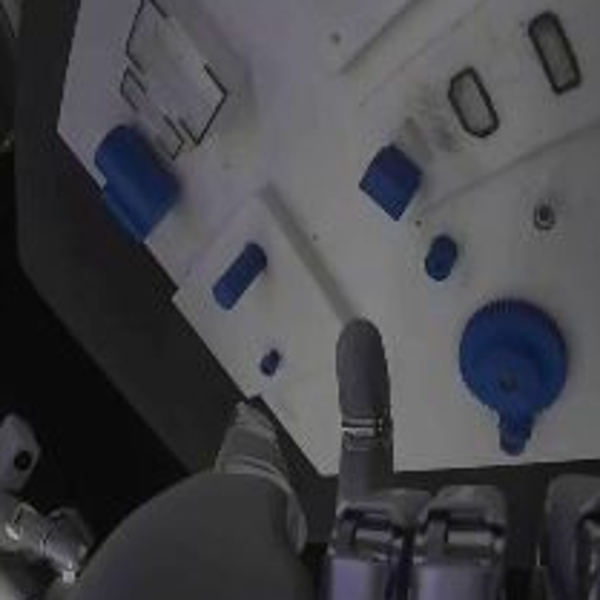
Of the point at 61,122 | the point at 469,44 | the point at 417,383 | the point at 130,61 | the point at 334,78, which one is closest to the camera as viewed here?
the point at 469,44

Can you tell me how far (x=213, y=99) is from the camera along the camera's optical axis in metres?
0.205

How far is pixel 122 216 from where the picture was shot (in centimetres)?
30.7

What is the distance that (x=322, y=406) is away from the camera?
0.335 metres

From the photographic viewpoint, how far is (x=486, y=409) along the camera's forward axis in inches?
9.41

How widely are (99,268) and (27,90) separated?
17.5cm

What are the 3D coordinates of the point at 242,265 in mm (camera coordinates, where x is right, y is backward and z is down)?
(-35, -244, -17)

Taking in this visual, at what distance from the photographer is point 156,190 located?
27.0 centimetres

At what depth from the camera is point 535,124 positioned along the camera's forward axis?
143mm

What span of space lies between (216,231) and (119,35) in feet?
0.428

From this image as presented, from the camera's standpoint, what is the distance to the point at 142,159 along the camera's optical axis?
26.5 cm

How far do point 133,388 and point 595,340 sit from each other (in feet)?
1.891

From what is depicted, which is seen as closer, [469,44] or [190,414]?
[469,44]

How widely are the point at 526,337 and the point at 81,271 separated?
468mm

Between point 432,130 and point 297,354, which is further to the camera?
point 297,354

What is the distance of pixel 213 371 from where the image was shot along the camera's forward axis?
1.353ft

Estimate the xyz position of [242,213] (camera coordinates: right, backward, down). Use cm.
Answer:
(-3.5, -25.1, -4.4)

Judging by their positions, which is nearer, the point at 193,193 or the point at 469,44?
the point at 469,44

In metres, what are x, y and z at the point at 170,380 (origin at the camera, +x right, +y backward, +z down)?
(-0.163, -0.480, 0.076)

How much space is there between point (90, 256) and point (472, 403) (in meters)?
0.405

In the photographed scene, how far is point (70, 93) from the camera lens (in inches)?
11.23

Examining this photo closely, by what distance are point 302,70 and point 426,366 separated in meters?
0.161

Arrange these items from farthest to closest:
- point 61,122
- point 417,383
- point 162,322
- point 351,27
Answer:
point 162,322
point 61,122
point 417,383
point 351,27
